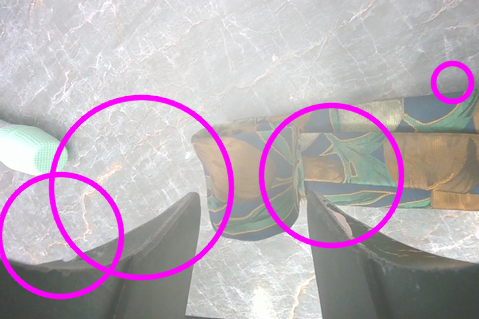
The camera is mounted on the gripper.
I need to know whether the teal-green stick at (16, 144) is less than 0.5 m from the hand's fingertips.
Yes
